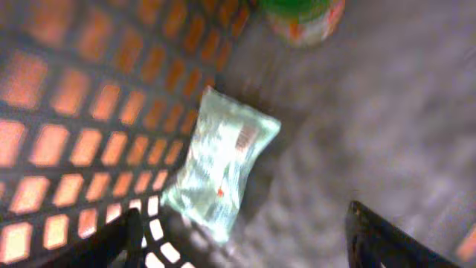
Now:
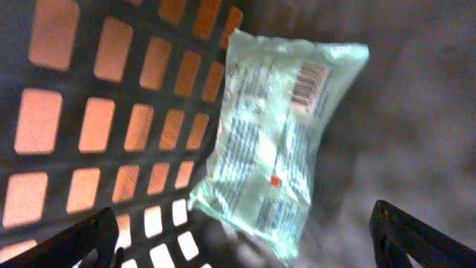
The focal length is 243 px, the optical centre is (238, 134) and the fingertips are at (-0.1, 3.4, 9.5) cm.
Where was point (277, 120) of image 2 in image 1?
[225, 157]
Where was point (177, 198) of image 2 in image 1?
[152, 195]
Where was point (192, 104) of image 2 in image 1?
[173, 136]
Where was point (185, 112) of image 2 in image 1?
[167, 140]
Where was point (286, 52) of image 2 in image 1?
[236, 115]
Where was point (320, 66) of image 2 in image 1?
[253, 129]
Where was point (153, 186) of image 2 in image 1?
[139, 187]
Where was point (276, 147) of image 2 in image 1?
[223, 173]
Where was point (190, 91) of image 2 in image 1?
[174, 128]
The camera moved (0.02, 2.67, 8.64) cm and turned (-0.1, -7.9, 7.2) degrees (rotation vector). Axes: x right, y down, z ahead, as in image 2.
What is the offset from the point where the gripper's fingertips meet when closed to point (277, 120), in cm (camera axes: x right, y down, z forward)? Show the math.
In image 1: (225, 157)
Lens distortion: small
With the camera's turn undone = (225, 157) rotated by (0.1, 7.9, -7.2) degrees = (261, 156)
Disparity in y = 156 - 120 = 36 px
Pixels from centre = 156 - 134 = 22 px
Depth = (focal length * move down - pixels from centre * move ahead) / disparity = (243 * 2.67 - 22 * 8.64) / 36 = (648.81 - 190.08) / 36 = 458.73 / 36 = 12.7 cm
Right of the camera = (x - centre x) * depth / focal length = (277 - 238) * 12.7 / 243 = 2.0 cm
Down from the camera = (y - centre y) * depth / focal length = (120 - 134) * 12.7 / 243 = -0.7 cm
From the fingertips = (right, down, depth) - fingertips = (2.0, -0.7, 12.7) - (-0.1, 3.4, 9.5) = (2.1, -4.1, 3.2) cm
Between the fingers? no
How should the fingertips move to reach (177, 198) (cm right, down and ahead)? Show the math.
In image 1: (152, 195)
Lens distortion: small
With the camera's turn undone = (152, 195) rotated by (0.1, 7.9, -7.2) degrees = (196, 200)
Disparity in x = 196 - 177 = 19 px
Pixels from centre = 196 - 238 = -42 px
Depth = (focal length * move right - pixels from centre * move ahead) / disparity = (243 * 0.02 - (-42) * 8.64) / 19 = (4.86 - (-362.88)) / 19 = 367.74 / 19 = 19.4 cm
Right of the camera = (x - centre x) * depth / focal length = (177 - 238) * 19.4 / 243 = -4.9 cm
Down from the camera = (y - centre y) * depth / focal length = (198 - 134) * 19.4 / 243 = 5.1 cm
From the fingertips = (right, down, depth) - fingertips = (-4.9, 5.1, 19.4) - (-0.1, 3.4, 9.5) = (-4.8, 1.7, 9.9) cm
Between the fingers? no
